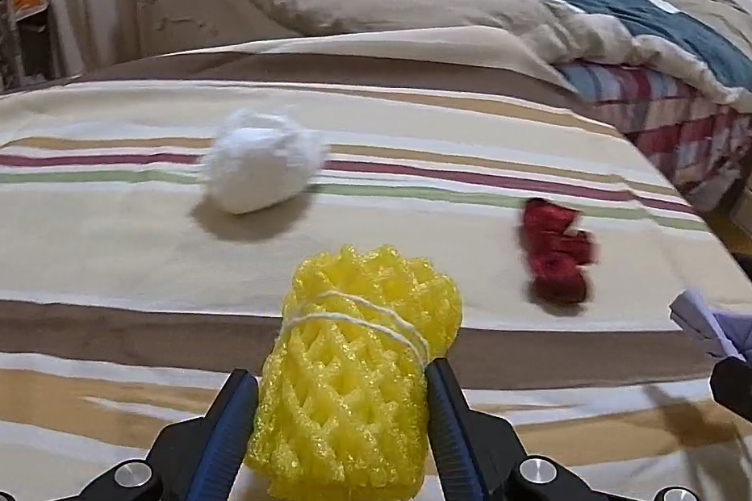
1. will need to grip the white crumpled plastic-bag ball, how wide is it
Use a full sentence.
In reality, the white crumpled plastic-bag ball is 0.050 m wide.
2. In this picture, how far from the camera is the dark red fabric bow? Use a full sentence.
The camera sees the dark red fabric bow at a depth of 0.213 m.
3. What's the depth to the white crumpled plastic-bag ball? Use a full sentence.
The white crumpled plastic-bag ball lies at roughly 0.219 m from the camera.
